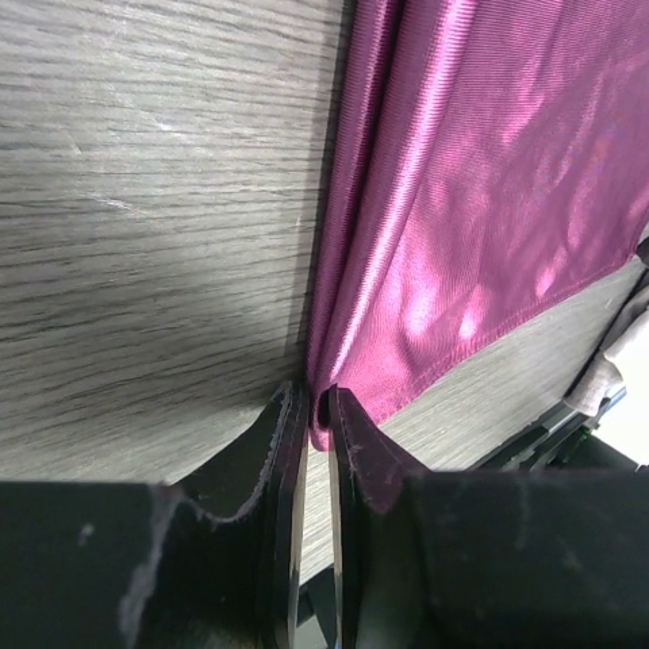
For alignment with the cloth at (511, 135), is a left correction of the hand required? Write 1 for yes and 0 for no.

0

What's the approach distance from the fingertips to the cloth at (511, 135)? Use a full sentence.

Only counting the approach direction, the cloth at (511, 135) is forward of the fingertip plane by 6.9 centimeters.

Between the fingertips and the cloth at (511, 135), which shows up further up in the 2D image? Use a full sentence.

In the 2D image, the cloth at (511, 135) appears further up.

